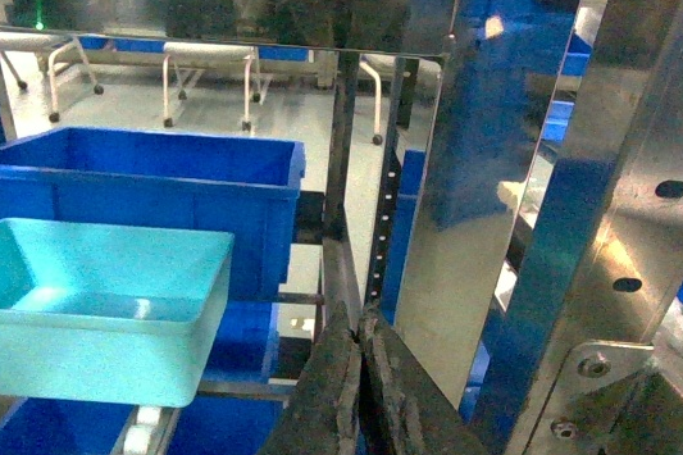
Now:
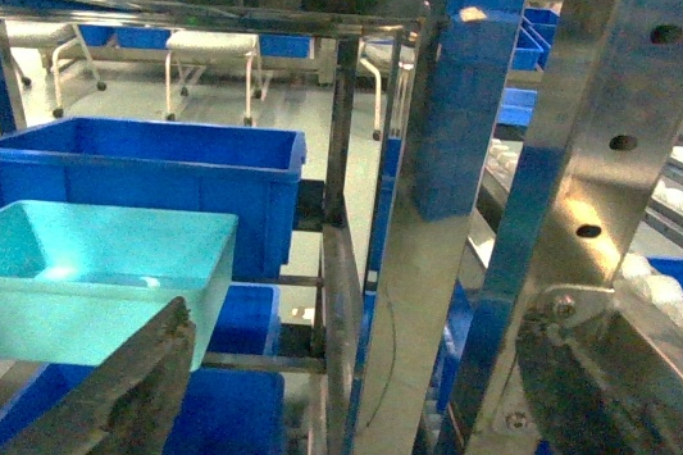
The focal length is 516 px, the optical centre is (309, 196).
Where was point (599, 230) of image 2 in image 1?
[639, 282]
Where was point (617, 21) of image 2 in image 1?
[671, 49]
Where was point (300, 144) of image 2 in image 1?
[299, 156]
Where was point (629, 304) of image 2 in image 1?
[671, 362]
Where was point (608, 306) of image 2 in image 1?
[645, 365]
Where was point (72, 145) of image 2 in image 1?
[62, 158]
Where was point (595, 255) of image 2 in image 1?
[633, 309]
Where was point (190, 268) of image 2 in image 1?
[184, 288]
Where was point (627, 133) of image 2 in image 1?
[677, 178]
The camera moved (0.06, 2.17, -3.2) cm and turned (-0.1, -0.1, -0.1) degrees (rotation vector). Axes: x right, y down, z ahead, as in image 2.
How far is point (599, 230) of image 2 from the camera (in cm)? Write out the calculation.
Same point in image 1: (639, 282)
Lens distortion: small
Corrected for the turn = (639, 282) rotated by (0.1, 0.1, 0.1) degrees = (640, 282)
Shift in y = 282 - 230 = 52 px
Pixels from centre = 282 - 196 = 86 px
Depth = (focal length * move down - pixels from centre * move ahead) / shift = (516 * 2.17 - 86 * (-3.2)) / 52 = (1119.72 - (-275.2)) / 52 = 1394.92 / 52 = 26.8 cm
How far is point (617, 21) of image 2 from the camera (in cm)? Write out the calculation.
Same point in image 1: (671, 49)
Lens distortion: small
Corrected for the turn = (671, 49) rotated by (0.1, 0.1, 0.1) degrees = (673, 48)
Shift in x = 673 - 617 = 56 px
Pixels from centre = 673 - 309 = 364 px
Depth = (focal length * move right - pixels from centre * move ahead) / shift = (516 * 0.06 - 364 * (-3.2)) / 56 = (30.96 - (-1164.8)) / 56 = 1195.76 / 56 = 21.4 cm
